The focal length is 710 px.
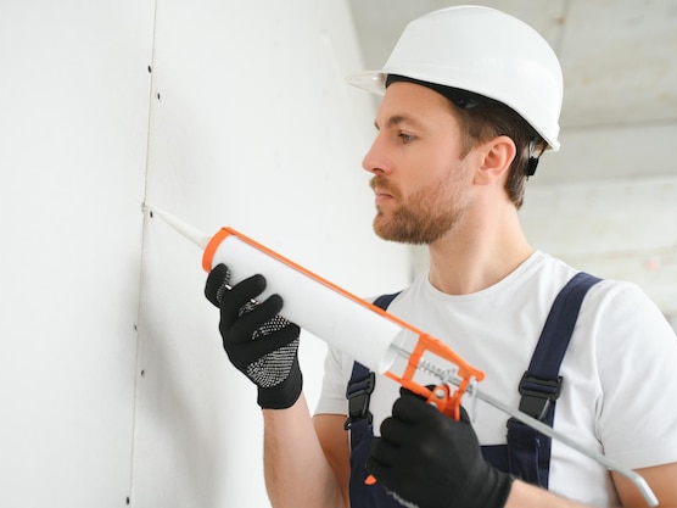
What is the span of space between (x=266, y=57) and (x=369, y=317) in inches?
36.4

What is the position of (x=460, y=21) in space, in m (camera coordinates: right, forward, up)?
(0.23, 1.32, 0.43)

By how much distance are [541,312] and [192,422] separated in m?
0.58

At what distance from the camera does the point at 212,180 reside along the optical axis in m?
1.22

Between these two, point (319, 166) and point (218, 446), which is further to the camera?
point (319, 166)

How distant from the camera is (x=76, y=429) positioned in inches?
31.0

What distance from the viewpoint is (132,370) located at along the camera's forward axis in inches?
36.3

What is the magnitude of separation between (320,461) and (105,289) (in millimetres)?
508

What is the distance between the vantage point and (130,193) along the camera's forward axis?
943mm

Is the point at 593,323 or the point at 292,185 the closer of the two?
the point at 593,323

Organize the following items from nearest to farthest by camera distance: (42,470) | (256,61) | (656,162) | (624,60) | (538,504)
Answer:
(42,470), (538,504), (256,61), (624,60), (656,162)

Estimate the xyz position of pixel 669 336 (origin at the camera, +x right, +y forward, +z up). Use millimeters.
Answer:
(497, 1069, -125)

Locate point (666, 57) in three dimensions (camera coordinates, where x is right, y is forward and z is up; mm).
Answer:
(1646, 3563, 983)

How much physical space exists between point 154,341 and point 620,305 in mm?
690

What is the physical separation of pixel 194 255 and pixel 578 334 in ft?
2.02

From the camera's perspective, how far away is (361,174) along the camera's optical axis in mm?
3113

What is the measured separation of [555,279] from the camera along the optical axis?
1209 mm

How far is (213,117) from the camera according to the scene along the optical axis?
49.2 inches

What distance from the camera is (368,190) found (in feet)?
11.0

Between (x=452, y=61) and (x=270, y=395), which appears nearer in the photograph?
(x=270, y=395)

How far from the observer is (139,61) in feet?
3.24

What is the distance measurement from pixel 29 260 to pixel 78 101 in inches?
8.3

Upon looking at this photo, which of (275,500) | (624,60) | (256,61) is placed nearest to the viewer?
(275,500)
